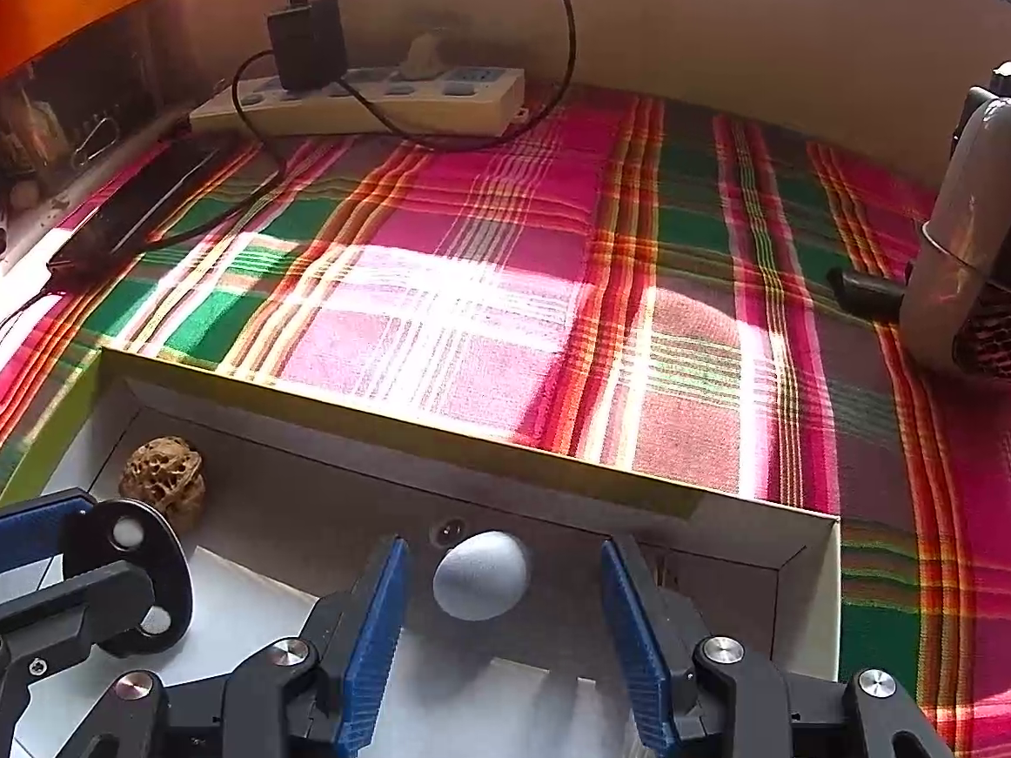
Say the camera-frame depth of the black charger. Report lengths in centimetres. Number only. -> 29.3
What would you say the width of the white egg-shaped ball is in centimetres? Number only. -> 2.3
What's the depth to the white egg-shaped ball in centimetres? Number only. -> 12.3
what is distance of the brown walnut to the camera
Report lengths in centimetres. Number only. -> 13.6
